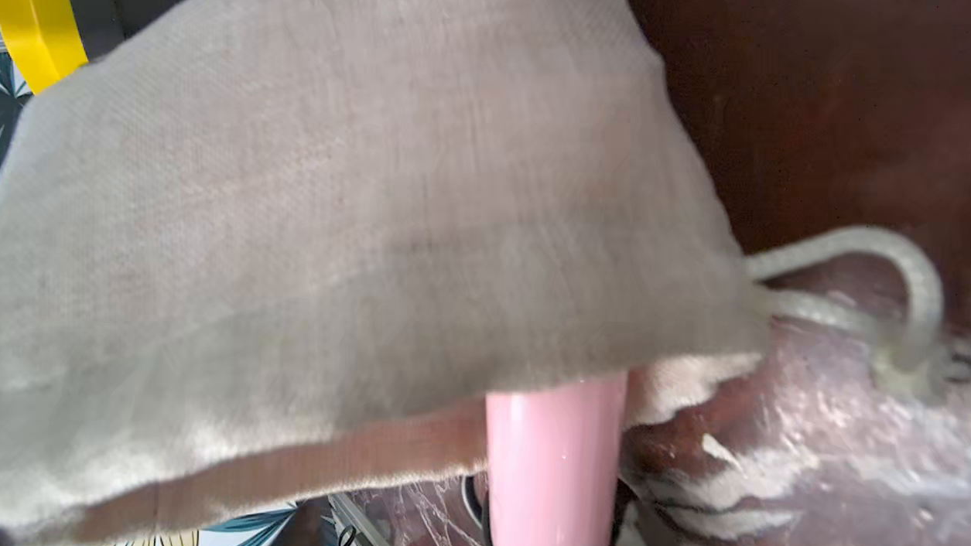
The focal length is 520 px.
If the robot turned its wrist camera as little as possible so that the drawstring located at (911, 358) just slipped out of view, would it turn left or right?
left
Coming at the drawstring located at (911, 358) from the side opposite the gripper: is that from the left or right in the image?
right
